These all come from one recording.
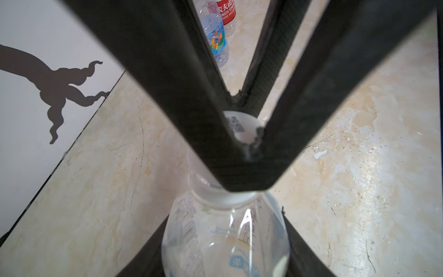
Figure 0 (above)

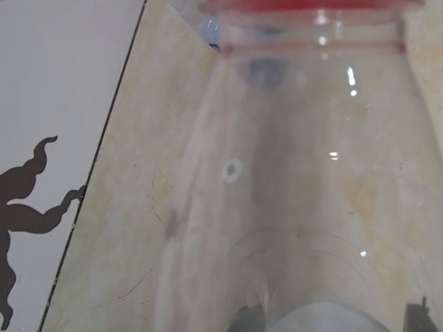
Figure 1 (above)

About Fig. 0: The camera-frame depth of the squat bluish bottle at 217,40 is thirty-three centimetres.
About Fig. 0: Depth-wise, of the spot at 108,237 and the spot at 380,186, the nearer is the spot at 380,186.
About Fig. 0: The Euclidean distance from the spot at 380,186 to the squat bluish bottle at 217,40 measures thirty-five centimetres.
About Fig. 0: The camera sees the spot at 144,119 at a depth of thirty-eight centimetres.
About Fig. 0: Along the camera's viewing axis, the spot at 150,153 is thirty-four centimetres out.
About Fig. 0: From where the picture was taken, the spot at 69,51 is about forty-one centimetres away.
